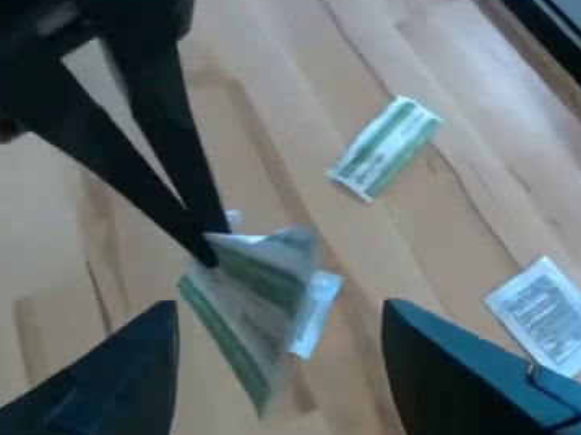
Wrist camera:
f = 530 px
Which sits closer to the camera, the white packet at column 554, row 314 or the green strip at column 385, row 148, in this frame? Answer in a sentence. That would be the white packet.
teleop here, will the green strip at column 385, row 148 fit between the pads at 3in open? yes
